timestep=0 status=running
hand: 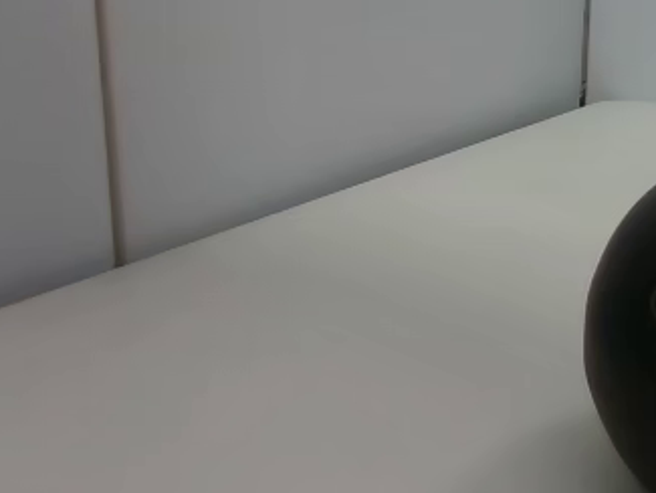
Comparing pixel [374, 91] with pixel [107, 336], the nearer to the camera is pixel [107, 336].
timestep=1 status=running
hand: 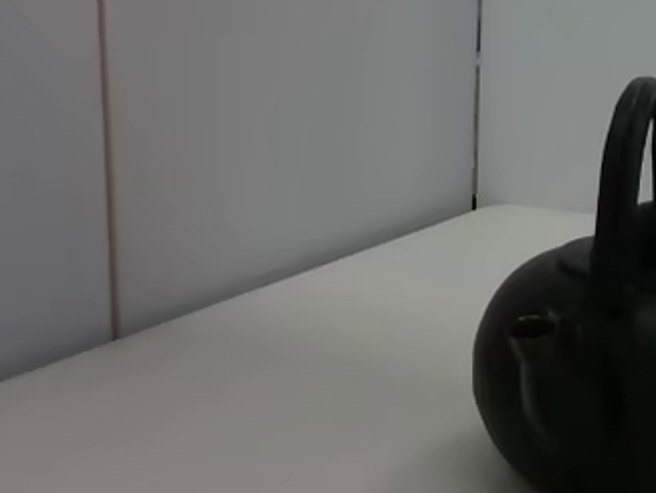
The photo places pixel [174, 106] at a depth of 26.1 in.
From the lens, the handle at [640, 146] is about 16.3 in away.
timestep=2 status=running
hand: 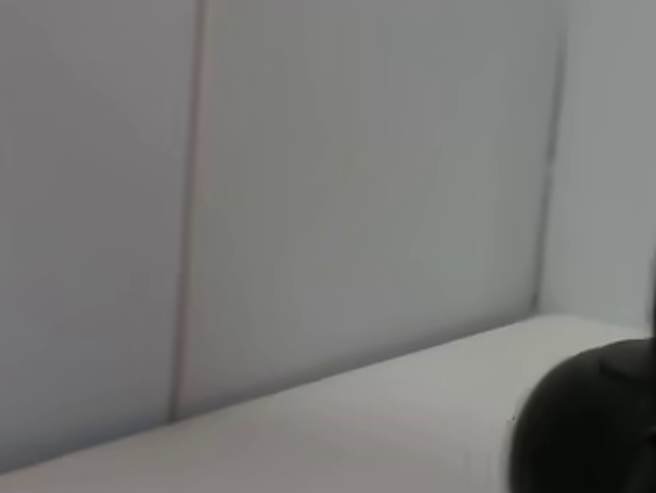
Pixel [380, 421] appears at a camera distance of 26.5 in.
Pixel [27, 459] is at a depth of 22.9 in.
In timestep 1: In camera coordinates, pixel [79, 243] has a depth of 24.5 in.
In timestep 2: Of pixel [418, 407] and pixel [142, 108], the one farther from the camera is pixel [418, 407].
